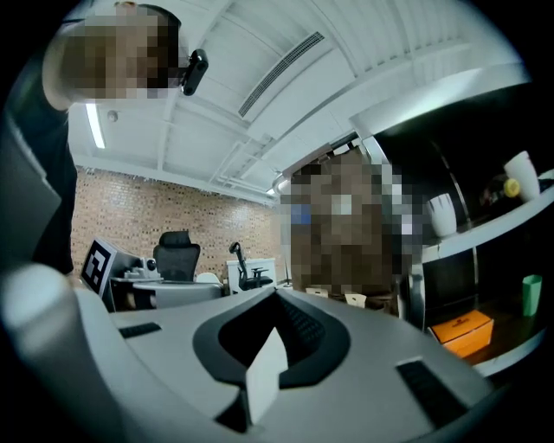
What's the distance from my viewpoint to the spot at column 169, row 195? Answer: Its depth is about 2.13 m.
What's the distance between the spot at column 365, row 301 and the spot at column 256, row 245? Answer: roughly 3.11 m
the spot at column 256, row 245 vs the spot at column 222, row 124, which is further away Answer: The spot at column 256, row 245 is the more distant one.
